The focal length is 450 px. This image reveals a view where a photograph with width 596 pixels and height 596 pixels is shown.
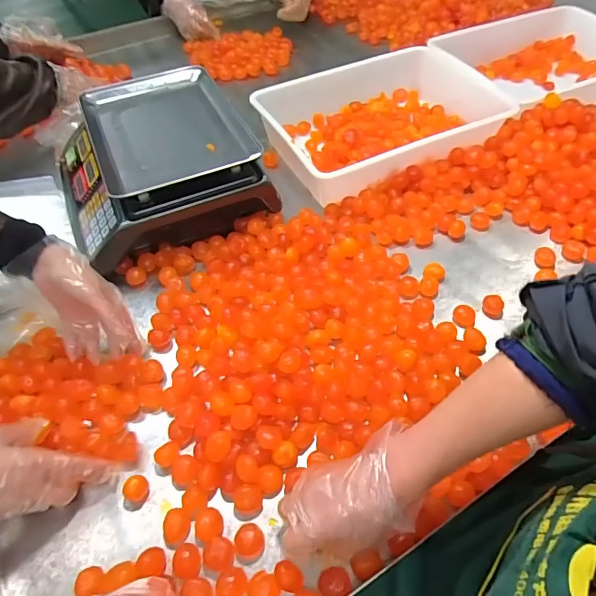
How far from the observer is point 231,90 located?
1060mm

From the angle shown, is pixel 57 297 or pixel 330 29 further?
pixel 330 29

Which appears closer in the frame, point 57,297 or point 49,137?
point 57,297

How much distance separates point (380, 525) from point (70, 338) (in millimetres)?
433

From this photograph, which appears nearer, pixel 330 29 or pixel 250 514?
pixel 250 514

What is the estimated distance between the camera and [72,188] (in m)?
0.783

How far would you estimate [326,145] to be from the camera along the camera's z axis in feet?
2.933

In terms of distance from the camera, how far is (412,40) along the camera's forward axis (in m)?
1.102

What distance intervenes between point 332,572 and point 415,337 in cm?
30.3

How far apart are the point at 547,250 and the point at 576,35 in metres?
0.714

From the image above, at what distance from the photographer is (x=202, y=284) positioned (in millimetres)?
677

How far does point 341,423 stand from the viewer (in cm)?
54.6

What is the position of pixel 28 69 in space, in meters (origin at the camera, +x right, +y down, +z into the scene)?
(-0.483, -0.409, 0.805)

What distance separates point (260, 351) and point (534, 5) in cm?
129.0

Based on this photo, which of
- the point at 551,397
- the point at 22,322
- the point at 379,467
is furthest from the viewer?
the point at 22,322

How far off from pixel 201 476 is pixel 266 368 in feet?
0.487

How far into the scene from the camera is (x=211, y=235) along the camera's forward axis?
0.741m

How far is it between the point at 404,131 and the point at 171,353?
1.942 ft

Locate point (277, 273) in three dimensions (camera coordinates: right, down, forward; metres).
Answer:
(-0.032, -0.038, 0.688)

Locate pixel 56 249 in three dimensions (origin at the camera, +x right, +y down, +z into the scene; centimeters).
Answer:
(-28.6, -5.8, 53.1)

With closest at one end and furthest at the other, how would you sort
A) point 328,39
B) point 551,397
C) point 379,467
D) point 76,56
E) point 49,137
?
point 551,397 → point 379,467 → point 49,137 → point 76,56 → point 328,39

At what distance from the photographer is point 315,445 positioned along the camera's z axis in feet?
1.726

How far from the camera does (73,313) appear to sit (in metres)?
0.566
